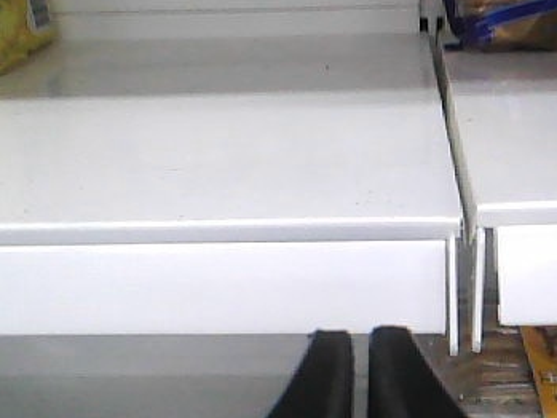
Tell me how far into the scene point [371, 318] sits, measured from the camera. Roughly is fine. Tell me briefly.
Close to 252 mm.
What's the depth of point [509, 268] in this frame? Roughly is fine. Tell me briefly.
Roughly 228 mm from the viewpoint.
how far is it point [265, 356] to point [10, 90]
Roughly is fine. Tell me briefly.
Looks like 328 mm.
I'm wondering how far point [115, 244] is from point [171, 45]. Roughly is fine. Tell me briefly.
About 316 mm, straight-line.
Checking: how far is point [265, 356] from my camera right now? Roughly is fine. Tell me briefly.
The camera is 683 mm from point [265, 356].
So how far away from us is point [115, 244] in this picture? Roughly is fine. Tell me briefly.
Point [115, 244] sits about 265 mm away.
